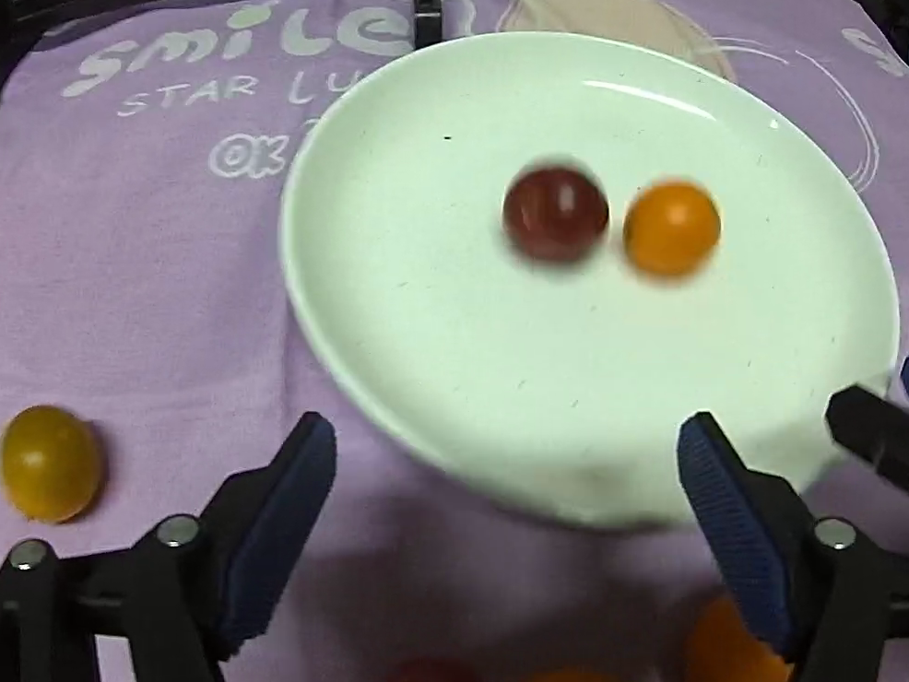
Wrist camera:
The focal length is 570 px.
> Suppose a lens blur is added that grows stronger with distance from the camera. Which of the yellow fruit near column 49, row 462 or the dark red plum near column 556, row 216 would be more blurred?
The dark red plum
> In the camera image, which way should you not move to go from the yellow fruit near column 49, row 462 toward the orange near column 671, row 227, right or left?
Left
> Suppose a hand passes sideways just in front of the lens, blocking the yellow fruit near column 49, row 462 later than the orange near column 671, row 227. From which side, right or left, did it enter?
Right
> If this photo were turned upside down, which would then appear lower in it: the yellow fruit near column 49, row 462 or the orange near column 671, row 227?
The orange
